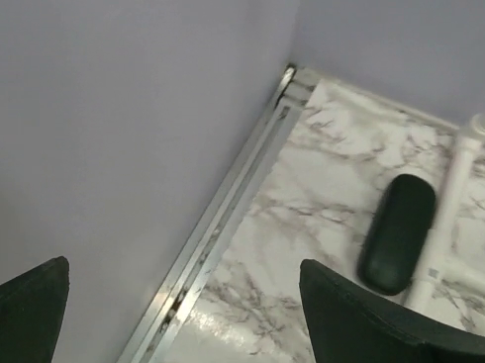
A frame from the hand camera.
How far is it, along the gripper's heading, from the fingertips to the white pipe located at [458, 272]? No need to be exact. -> Roughly 16 cm
Do you need to move left to be aligned with the white pipe located at [458, 272]? Yes or no? -> No
